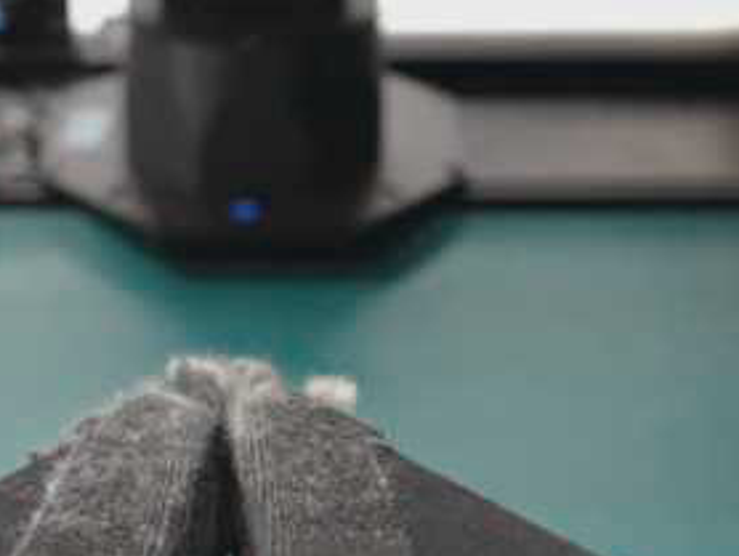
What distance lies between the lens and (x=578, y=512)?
2.030 feet

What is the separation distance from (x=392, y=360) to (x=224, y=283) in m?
0.091

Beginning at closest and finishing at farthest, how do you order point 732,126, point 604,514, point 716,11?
point 604,514
point 732,126
point 716,11

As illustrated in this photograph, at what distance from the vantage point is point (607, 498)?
24.72 inches

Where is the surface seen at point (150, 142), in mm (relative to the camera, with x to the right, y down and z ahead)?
(-99, -61, 781)

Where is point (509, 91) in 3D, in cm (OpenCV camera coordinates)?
(7.5, -10.0, 94.1)

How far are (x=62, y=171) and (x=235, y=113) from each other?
9.8cm

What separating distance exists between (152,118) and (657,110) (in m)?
0.293

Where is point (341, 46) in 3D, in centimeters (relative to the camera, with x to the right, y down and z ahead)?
(-1.2, -10.0, 75.6)

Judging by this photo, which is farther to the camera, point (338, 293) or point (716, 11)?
point (716, 11)

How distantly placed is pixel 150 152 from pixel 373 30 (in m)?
0.114

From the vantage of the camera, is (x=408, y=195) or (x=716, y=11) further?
(x=716, y=11)

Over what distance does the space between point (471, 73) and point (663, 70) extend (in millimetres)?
106

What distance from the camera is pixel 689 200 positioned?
834 mm

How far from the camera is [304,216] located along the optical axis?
764 millimetres

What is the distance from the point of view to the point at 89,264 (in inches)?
29.71

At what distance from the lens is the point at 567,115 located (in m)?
0.915

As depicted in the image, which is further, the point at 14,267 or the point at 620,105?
the point at 620,105

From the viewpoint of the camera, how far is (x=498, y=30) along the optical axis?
3.342 ft

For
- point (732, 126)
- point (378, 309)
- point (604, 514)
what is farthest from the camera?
point (732, 126)

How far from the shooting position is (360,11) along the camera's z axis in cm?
76.5

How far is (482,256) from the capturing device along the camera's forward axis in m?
0.780

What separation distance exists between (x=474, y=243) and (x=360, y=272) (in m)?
0.062
